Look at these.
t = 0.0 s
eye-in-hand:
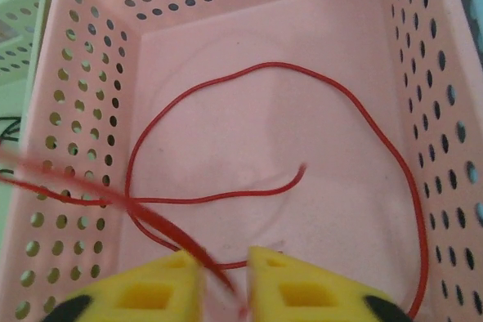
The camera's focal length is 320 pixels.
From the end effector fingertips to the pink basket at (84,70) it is 18.2 cm.
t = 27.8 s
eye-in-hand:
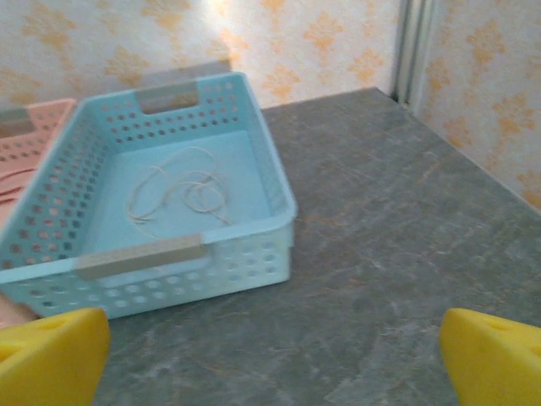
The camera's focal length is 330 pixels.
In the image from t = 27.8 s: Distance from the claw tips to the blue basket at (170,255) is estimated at 13.2 cm.
